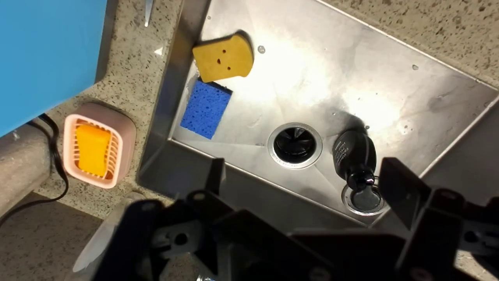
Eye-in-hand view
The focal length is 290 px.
If the picture were mirrored top-to-bottom, would the yellow sponge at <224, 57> then sit nearer the bottom edge than the black bottle at <354, 152>?
(A) no (B) yes
(B) yes

Horizontally in the camera view, the space between the black bottle at <354, 152> and the yellow sponge lies on which side of the yellow sponge, right or left?
(A) left (B) right
(B) right

Which half of the photo should I crop off to keep the black bottle at <354, 152>, right or left?
(A) right (B) left
(B) left

